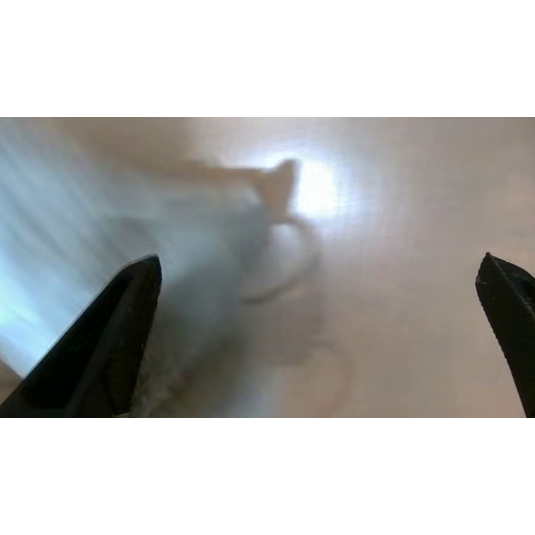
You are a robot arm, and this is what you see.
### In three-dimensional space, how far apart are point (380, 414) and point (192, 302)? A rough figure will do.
7 inches.

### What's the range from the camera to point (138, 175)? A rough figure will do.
12 inches.

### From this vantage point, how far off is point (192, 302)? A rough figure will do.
13 inches.

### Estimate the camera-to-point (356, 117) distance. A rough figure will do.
13 inches.

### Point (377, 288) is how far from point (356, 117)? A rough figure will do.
5 inches.

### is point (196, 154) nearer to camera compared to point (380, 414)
Yes.

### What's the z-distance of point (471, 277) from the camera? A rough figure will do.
14 inches.

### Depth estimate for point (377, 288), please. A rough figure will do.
14 inches.

